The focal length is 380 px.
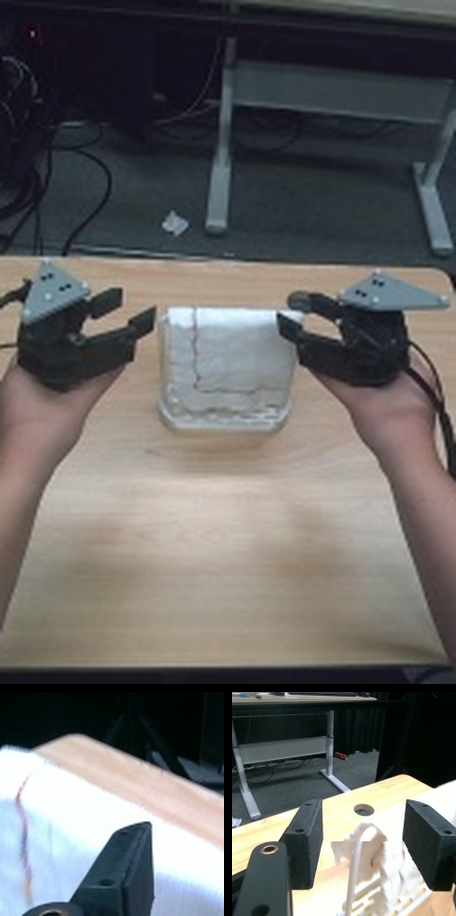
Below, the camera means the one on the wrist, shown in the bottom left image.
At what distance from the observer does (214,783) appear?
165.1cm

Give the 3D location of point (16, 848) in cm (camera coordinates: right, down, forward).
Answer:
(-4.3, 2.1, 19.1)

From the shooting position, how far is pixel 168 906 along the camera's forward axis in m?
0.122

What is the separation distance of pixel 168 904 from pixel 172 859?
17 mm

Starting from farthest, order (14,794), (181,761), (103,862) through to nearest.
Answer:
(181,761) → (14,794) → (103,862)

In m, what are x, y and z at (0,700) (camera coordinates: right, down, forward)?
(-0.318, -0.307, 1.276)

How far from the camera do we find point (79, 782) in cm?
17.7

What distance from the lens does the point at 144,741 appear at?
5.328 ft

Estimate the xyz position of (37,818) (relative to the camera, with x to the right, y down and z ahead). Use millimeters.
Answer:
(-30, 7, 173)

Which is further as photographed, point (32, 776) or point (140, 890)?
point (32, 776)

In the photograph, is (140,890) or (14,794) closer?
(140,890)

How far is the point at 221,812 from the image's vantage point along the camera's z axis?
468mm

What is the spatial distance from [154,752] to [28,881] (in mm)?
1519

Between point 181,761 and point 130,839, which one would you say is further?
point 181,761

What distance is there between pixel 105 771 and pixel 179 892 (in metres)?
0.457

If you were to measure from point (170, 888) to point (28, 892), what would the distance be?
99mm

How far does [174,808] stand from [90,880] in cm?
41.4

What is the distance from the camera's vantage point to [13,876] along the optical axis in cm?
20.0

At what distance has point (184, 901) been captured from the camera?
124mm

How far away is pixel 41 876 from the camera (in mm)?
186

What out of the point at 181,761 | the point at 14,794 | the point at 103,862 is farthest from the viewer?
the point at 181,761

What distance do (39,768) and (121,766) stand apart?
403mm

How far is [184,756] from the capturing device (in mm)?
1545
